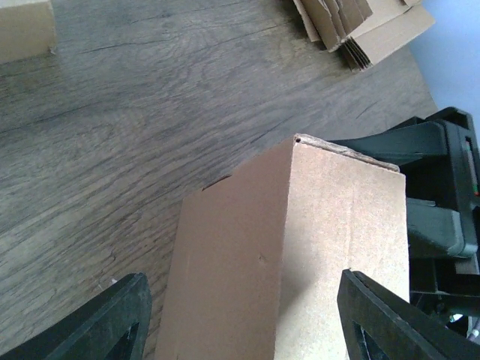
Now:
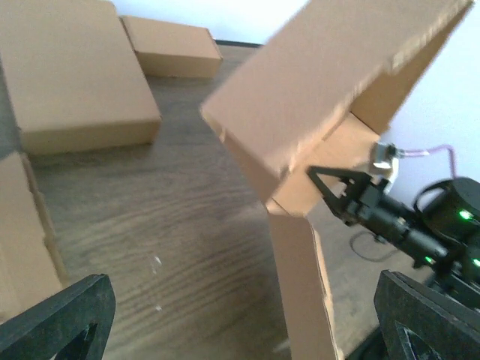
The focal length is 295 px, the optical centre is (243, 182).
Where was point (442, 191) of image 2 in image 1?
moved
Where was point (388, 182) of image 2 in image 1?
out of view
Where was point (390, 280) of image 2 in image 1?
on the gripper
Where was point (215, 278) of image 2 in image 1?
hidden
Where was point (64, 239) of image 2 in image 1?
out of view
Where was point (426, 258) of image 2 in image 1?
out of view
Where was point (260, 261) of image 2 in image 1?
hidden
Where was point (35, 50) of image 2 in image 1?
out of view
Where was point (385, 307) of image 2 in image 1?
on the gripper
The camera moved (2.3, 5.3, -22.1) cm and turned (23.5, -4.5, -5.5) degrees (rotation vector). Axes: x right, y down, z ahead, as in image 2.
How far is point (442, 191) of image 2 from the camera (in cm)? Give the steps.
In image 1: it moved, so can't triangulate
Estimated depth ≈ 35.4 cm
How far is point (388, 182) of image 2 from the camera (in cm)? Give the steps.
In image 1: out of view, so can't triangulate
Estimated depth ≈ 39.3 cm
